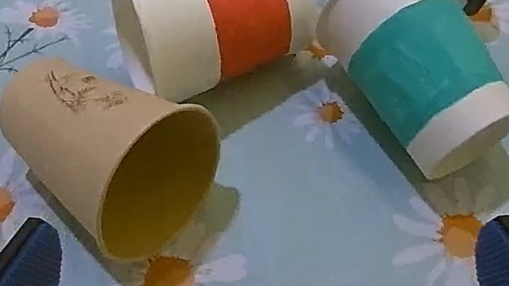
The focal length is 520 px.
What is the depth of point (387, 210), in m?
0.230
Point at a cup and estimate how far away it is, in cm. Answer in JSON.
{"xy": [393, 22], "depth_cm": 22.5}
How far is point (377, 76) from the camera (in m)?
0.229
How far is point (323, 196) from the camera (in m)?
0.236
